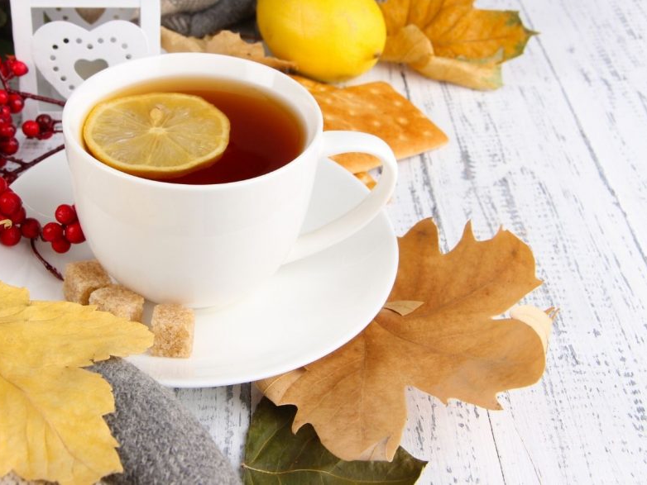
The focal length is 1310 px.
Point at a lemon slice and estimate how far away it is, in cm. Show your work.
Position in the image: (157, 134)
Edge pixels: (83, 132), (227, 134)
Size in pixels = √((227 − 83)² + (134 − 132)²) = 144 px
Physical size ≈ 5.1 cm
Distance = focal length × physical size / size in pixels = 1310 × 5.1 / 144 = 46.4 cm
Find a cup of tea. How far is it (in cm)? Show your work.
Position in the image: (220, 197)
Edge pixels: (78, 205), (393, 154)
Size in pixels = √((393 − 78)² + (205 − 154)²) = 319 px
Physical size ≈ 11.1 cm
Distance = focal length × physical size / size in pixels = 1310 × 11.1 / 319 = 45.6 cm
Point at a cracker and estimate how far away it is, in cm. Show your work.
Position in the image: (375, 120)
Edge pixels: (294, 77), (441, 145)
Size in pixels = √((441 − 294)² + (145 − 77)²) = 162 px
Physical size ≈ 7.4 cm
Distance = focal length × physical size / size in pixels = 1310 × 7.4 / 162 = 59.8 cm
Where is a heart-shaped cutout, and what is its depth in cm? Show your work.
Position in the image: (83, 50)
Edge pixels: (33, 61), (146, 37)
Size in pixels = √((146 − 33)² + (61 − 37)²) = 116 px
Physical size ≈ 5.0 cm
Distance = focal length × physical size / size in pixels = 1310 × 5.0 / 116 = 56.5 cm
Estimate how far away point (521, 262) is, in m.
0.491
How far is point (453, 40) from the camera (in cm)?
65.8
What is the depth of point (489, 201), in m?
0.574
